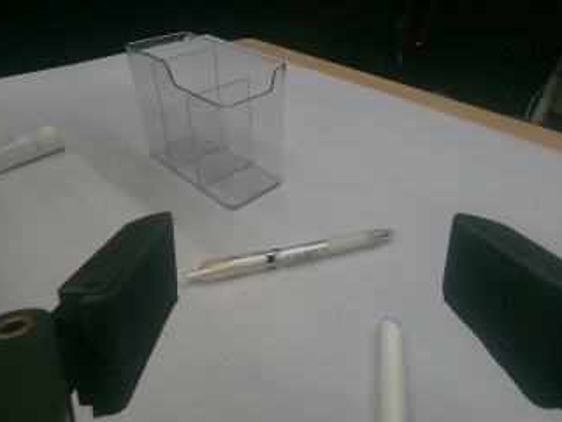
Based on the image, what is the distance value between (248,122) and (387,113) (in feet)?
0.793

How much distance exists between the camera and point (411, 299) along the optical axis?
237 millimetres

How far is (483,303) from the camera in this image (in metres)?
0.082

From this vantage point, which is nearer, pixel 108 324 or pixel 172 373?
pixel 108 324

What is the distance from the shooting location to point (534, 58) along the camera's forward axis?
4.935 ft

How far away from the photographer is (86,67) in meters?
0.560

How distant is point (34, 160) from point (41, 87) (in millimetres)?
206

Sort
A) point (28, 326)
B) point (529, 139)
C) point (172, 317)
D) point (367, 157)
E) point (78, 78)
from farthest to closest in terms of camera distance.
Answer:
point (78, 78), point (529, 139), point (367, 157), point (172, 317), point (28, 326)

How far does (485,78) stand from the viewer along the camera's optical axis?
170.8 centimetres

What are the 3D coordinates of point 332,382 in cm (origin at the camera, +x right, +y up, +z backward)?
(2.6, -8.7, -19.3)

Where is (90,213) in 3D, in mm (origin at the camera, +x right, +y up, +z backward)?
(-149, -2, -293)

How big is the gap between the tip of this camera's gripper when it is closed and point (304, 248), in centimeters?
14.8

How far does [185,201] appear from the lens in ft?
1.012

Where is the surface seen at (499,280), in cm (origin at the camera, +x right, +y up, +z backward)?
(4.4, -1.4, -7.8)

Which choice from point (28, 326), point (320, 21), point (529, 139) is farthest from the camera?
point (320, 21)

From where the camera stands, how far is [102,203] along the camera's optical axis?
11.96 inches

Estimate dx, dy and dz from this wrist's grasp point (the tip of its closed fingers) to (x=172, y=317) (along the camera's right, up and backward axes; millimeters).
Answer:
(-68, -55, -108)

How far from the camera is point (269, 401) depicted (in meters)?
0.184

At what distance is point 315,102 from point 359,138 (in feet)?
0.323

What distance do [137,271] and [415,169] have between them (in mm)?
325

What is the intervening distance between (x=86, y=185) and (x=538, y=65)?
1740 millimetres

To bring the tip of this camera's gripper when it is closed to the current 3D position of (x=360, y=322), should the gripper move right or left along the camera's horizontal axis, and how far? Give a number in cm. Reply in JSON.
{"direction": "right", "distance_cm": 4.1}

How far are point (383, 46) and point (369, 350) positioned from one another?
1.794 metres

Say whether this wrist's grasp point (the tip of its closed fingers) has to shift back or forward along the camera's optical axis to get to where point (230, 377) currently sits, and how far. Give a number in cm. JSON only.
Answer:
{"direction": "forward", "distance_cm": 8.1}

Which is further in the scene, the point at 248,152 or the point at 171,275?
the point at 248,152

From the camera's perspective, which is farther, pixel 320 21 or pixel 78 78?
pixel 320 21

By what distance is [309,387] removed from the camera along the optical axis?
7.50 inches
